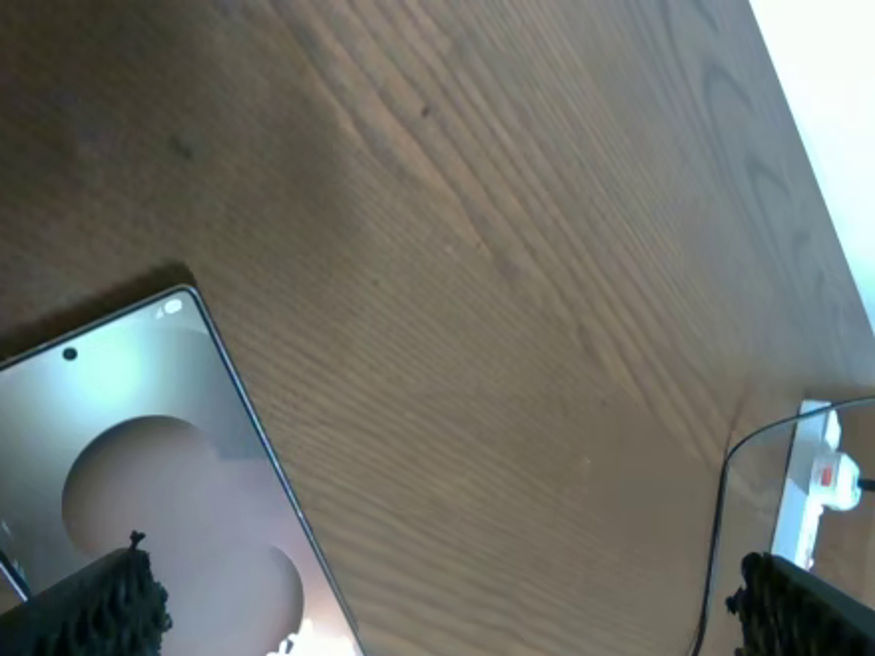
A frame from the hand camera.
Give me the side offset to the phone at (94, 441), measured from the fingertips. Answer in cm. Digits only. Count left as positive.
+10.0

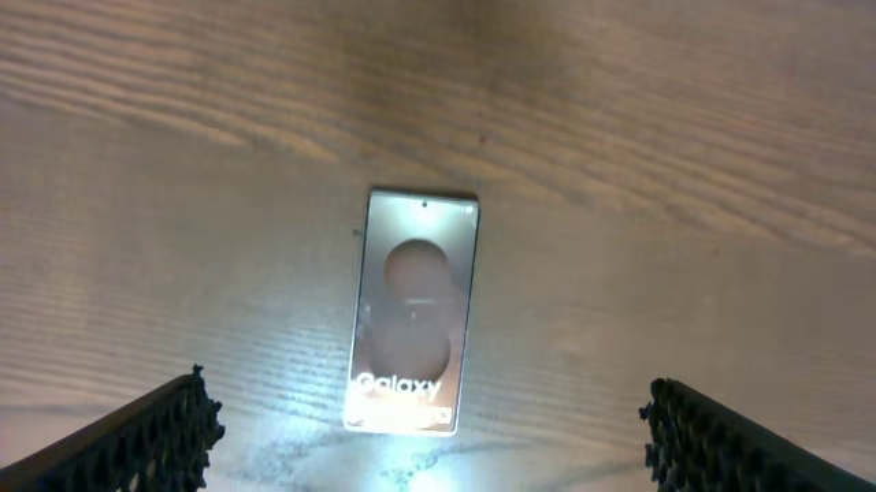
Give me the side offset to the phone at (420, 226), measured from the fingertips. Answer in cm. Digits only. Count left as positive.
+1.4

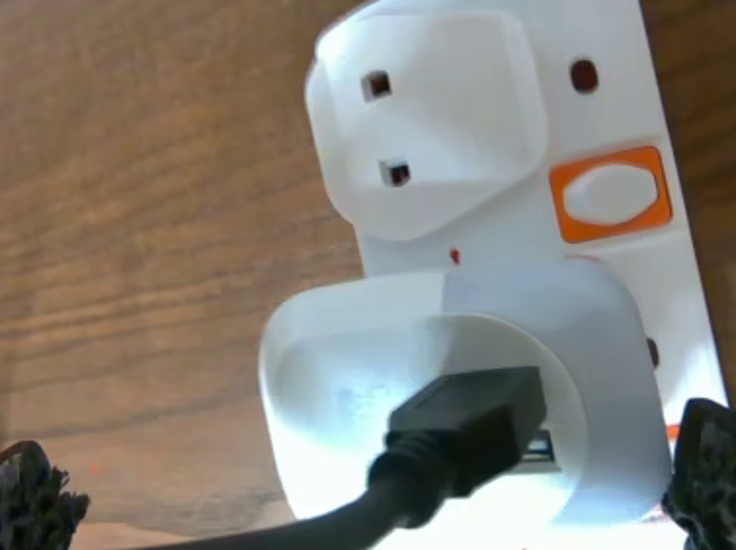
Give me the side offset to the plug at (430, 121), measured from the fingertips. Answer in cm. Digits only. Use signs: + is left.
-1.8

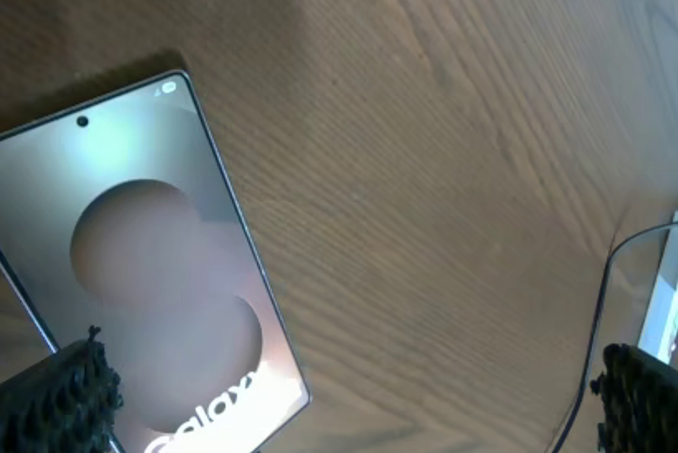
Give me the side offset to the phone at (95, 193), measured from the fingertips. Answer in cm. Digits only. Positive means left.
+8.7

